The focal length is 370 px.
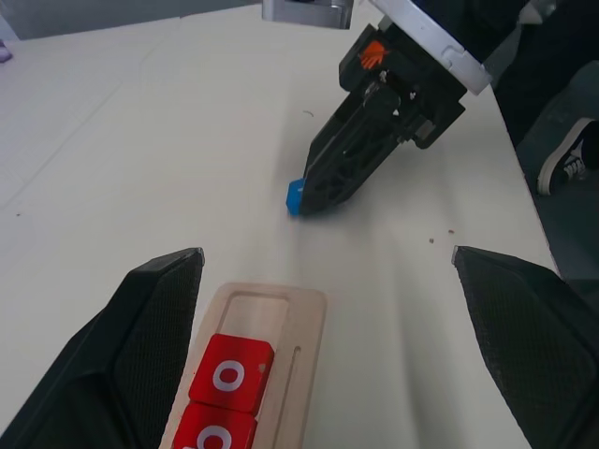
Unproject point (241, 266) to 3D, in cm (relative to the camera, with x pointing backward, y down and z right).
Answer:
(-20.8, 2.3, -3.3)

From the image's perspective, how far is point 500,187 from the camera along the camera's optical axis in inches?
8.51

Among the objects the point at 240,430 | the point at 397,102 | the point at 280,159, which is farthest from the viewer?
the point at 280,159

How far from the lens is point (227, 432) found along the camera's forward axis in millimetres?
141

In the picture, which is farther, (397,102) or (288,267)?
(288,267)

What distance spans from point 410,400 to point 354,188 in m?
0.107

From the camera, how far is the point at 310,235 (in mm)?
214

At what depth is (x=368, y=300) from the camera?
181 millimetres

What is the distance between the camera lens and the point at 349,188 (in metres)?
0.202

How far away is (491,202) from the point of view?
21.0 centimetres

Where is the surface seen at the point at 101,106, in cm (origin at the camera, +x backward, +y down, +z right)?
(-38.2, -12.6, -20.8)

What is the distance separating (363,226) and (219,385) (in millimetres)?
113

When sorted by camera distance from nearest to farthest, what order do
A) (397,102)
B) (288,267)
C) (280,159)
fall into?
1. (397,102)
2. (288,267)
3. (280,159)

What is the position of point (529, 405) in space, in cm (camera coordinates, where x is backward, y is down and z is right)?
(-7.2, 3.6, 4.6)

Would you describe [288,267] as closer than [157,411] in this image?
No

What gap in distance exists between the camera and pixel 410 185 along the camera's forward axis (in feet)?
0.745

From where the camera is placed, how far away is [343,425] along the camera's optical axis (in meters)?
0.146

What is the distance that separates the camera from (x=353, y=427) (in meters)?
0.145

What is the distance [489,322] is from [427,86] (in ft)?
0.387

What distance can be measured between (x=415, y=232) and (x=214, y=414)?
134 millimetres

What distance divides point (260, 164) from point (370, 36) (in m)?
0.122

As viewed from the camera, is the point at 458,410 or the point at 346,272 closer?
the point at 458,410
